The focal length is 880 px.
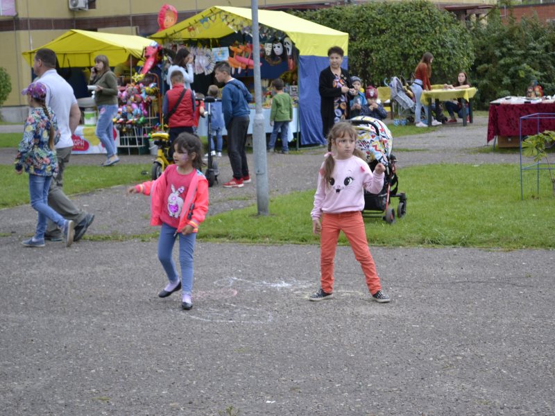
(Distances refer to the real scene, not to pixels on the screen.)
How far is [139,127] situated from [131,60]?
3395 millimetres

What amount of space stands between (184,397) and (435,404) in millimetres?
1348

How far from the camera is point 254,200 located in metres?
12.0

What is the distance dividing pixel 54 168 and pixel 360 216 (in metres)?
3.81

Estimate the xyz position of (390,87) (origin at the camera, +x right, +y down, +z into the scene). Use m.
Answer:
(3.26, -3.48, 25.34)

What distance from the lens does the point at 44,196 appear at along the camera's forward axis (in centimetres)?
930

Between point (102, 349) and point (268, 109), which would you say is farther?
point (268, 109)

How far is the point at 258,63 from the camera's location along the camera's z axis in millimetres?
10367

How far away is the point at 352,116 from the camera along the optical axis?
1291 cm

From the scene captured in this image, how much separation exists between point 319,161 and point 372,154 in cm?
660

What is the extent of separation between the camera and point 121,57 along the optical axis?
22.2m

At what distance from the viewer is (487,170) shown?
13.8m

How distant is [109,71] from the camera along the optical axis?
1678 cm

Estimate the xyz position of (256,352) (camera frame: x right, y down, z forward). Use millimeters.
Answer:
(-134, 917, 5551)

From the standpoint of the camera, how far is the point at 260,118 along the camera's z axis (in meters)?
10.5

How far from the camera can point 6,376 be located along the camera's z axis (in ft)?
17.2

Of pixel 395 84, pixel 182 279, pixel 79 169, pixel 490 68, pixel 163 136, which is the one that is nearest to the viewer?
pixel 182 279

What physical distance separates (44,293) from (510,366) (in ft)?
12.9

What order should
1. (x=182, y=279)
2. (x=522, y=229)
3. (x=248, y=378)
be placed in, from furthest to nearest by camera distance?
1. (x=522, y=229)
2. (x=182, y=279)
3. (x=248, y=378)

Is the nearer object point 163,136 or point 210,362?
point 210,362

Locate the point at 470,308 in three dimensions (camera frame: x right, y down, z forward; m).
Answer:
(1.42, 0.74, 6.46)

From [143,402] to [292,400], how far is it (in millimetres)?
805
